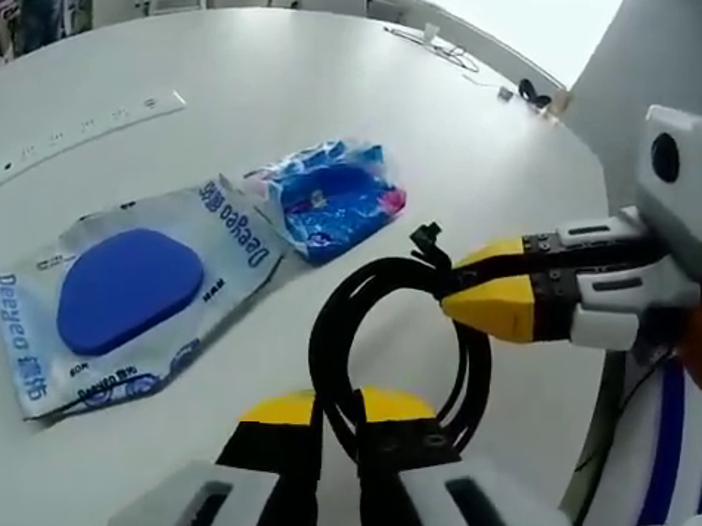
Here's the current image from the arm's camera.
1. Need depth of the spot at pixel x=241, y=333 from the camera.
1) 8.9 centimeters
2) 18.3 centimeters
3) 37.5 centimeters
2
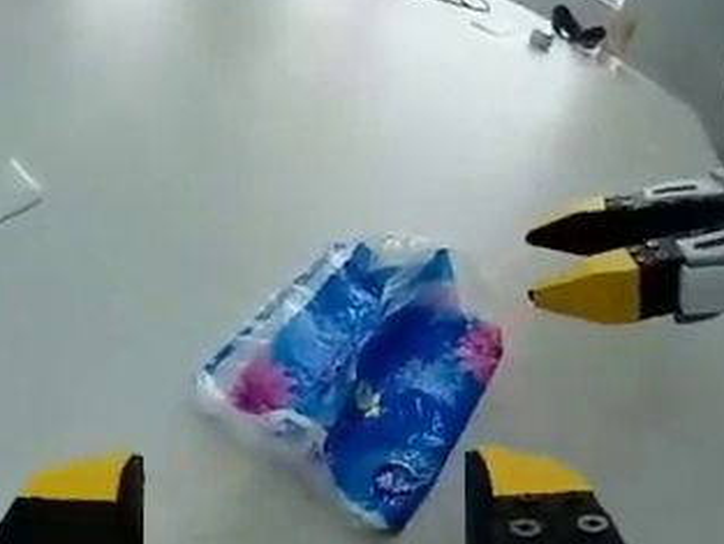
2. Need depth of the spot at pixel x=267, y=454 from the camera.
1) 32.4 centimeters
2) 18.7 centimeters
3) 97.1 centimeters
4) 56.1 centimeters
2
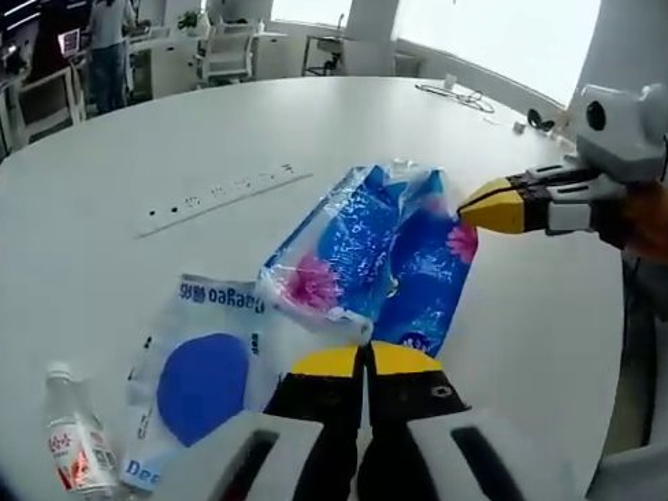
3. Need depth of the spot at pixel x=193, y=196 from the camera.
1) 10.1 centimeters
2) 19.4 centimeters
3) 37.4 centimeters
3
